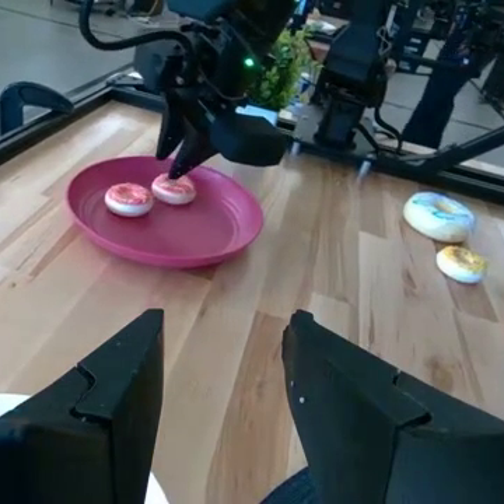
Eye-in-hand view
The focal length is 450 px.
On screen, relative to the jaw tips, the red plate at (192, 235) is higher.
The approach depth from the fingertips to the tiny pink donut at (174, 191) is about 0.395 m.
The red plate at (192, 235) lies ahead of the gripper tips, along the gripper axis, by 0.340 m.
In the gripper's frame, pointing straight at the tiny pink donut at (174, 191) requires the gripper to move down.
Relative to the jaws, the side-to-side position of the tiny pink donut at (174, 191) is 0.030 m left.
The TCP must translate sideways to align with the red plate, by 0.010 m left.
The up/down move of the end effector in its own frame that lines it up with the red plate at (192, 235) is 0.081 m down.
